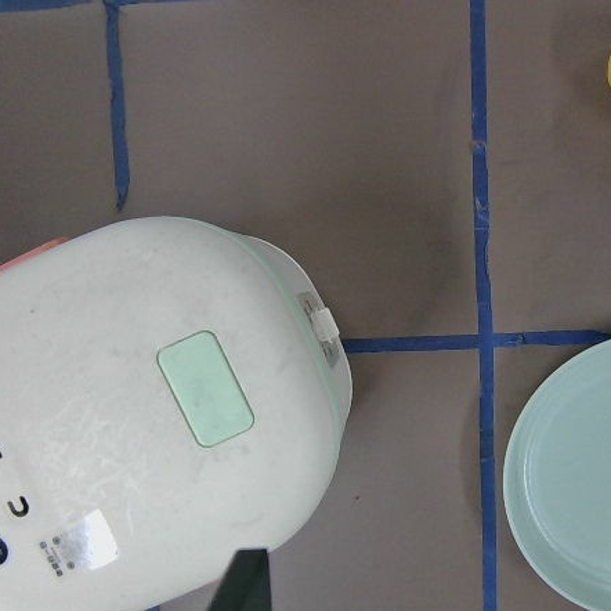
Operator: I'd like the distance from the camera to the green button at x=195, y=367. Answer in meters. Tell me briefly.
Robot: Along the camera's viewing axis, the green button at x=195, y=367 is 0.262 m out.
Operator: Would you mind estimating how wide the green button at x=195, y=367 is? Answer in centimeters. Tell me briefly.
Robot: The span of the green button at x=195, y=367 from edge to edge is 2.6 cm.
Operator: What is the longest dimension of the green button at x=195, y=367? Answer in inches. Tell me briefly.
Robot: The estimate for the length of the green button at x=195, y=367 is 1.8 in.
